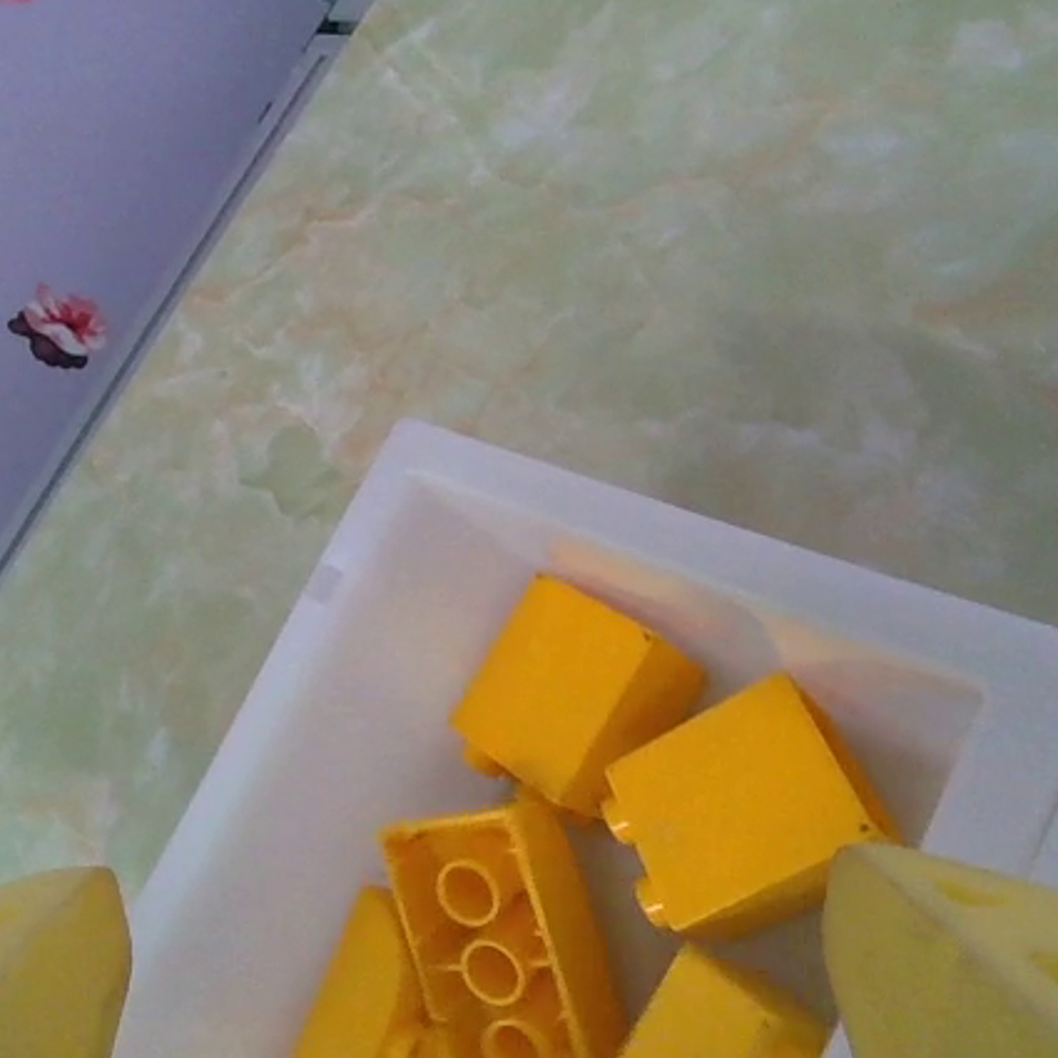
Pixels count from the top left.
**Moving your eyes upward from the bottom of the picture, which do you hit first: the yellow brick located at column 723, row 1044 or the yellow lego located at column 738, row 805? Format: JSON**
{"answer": "the yellow brick"}

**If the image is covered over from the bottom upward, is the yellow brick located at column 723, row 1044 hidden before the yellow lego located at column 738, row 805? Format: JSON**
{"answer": "yes"}

